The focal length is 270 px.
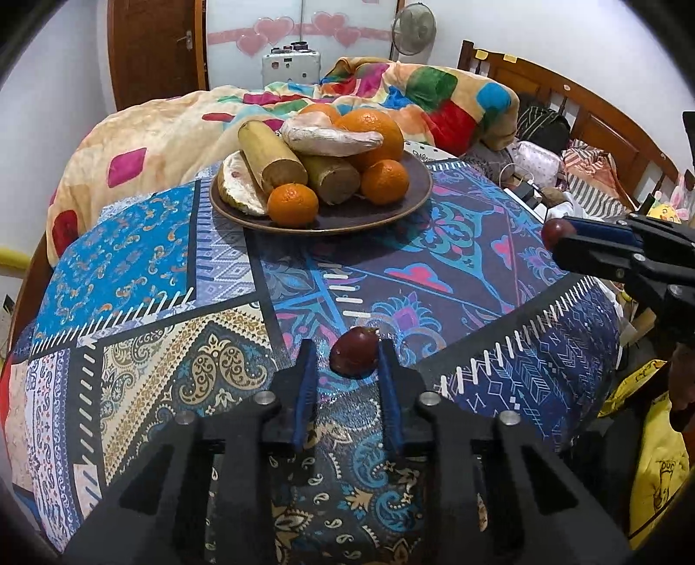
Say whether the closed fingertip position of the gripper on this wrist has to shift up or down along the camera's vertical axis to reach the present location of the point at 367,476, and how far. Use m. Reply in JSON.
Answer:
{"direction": "down", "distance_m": 0.046}

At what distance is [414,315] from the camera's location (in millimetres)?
144

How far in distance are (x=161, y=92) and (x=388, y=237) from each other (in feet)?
8.741

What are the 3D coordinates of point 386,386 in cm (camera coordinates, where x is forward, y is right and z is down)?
(8.9, 1.4, 3.8)

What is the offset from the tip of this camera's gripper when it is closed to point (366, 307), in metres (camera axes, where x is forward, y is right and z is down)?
(0.016, 0.010, -0.020)

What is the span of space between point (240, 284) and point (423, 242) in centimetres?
12.8

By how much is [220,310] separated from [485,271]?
6.90 inches

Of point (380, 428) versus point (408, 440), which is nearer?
point (408, 440)

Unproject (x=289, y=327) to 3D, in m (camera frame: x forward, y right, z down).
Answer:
(0.137, -0.031, 0.025)

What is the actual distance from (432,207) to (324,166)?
103 millimetres

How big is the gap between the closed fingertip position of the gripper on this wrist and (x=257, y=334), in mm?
48

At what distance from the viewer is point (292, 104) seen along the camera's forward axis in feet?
1.806

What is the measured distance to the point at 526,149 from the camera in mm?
700

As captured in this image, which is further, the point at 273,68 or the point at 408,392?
the point at 273,68

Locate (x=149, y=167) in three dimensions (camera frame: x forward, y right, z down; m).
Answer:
(0.348, -0.357, -0.202)

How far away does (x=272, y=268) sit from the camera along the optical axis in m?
0.163

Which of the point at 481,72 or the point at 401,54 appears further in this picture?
the point at 401,54

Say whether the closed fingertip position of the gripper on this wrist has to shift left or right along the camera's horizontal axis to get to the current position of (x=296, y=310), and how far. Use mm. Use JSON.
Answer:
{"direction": "left", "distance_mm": 28}

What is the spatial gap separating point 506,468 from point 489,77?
171.0 centimetres

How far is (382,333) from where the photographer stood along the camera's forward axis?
0.448 feet

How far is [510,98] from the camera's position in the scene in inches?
17.99

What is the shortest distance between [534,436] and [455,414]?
2.7 centimetres

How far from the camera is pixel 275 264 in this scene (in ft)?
0.543

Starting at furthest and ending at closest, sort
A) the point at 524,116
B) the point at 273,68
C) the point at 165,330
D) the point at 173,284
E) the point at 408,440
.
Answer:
1. the point at 273,68
2. the point at 524,116
3. the point at 173,284
4. the point at 165,330
5. the point at 408,440

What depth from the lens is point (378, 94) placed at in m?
0.684

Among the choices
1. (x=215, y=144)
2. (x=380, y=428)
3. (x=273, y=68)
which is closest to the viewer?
(x=380, y=428)

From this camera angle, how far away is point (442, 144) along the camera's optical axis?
1.745 ft
